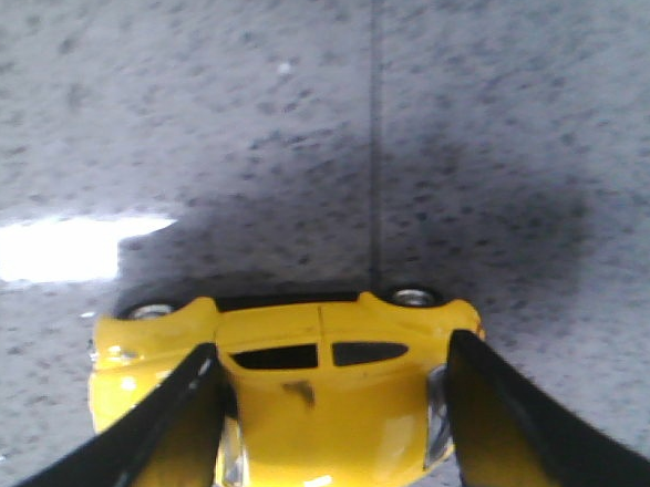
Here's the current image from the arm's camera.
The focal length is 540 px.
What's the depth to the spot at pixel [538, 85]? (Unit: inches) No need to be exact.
About 6 inches
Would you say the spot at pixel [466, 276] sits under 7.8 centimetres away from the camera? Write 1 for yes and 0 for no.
0
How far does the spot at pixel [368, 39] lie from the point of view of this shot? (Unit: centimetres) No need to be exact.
About 14 centimetres
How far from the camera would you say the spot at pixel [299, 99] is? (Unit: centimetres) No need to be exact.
About 14 centimetres
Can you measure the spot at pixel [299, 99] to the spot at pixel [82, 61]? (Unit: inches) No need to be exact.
About 2 inches
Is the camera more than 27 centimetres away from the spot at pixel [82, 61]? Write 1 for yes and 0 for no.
0
